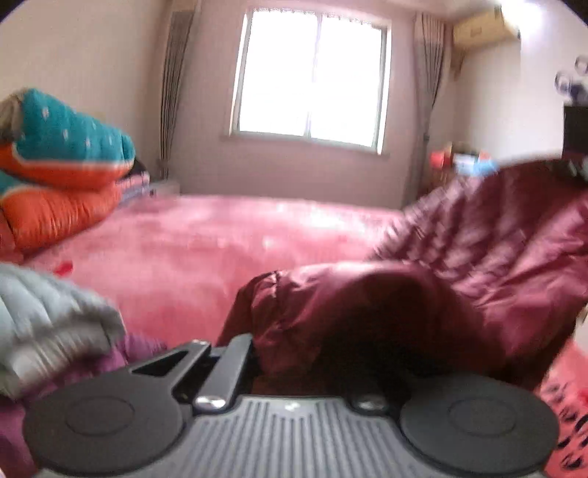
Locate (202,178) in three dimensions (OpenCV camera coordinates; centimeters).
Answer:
(-72.7, -66.2, 210.9)

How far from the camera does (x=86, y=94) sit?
3.624 feet

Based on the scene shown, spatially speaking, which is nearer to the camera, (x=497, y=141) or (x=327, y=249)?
(x=327, y=249)

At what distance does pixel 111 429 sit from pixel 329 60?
2.520m

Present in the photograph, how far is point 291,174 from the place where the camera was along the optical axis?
214.9cm

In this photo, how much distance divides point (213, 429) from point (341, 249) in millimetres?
638

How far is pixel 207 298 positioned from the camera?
0.414 m

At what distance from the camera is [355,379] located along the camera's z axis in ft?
0.228

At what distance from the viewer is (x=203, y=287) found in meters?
0.439

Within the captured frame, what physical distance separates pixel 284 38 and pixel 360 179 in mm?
1417

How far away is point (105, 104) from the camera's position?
1324 millimetres

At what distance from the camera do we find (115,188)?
92.5 centimetres

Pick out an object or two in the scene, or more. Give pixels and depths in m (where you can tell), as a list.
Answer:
- window [312,81]
- pink bed [202,250]: 0.581 m
- grey padded garment [48,324]
- maroon quilted jacket [478,250]

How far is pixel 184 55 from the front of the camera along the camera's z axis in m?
1.697

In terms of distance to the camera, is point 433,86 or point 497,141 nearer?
point 497,141

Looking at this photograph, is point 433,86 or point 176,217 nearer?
point 176,217

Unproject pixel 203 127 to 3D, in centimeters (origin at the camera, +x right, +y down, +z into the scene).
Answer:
(-71.2, -107.1, 196.5)

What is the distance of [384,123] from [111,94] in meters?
2.143
